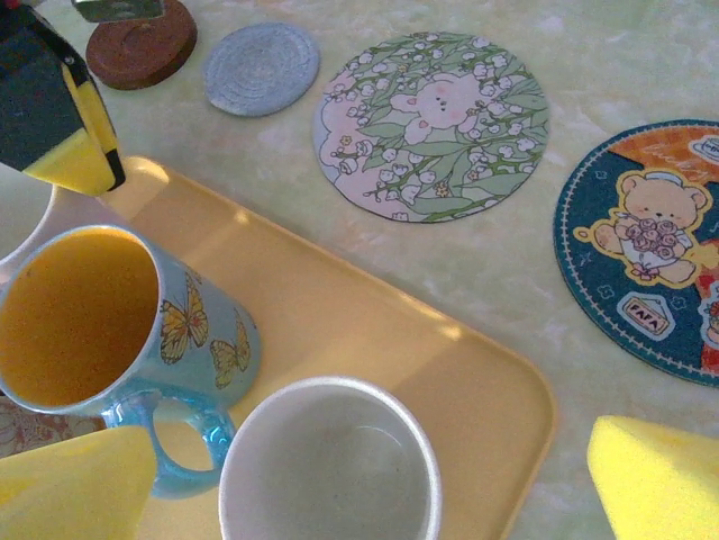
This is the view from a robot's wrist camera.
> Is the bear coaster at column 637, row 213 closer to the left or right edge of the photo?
right
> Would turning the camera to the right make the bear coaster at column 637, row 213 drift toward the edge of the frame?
no
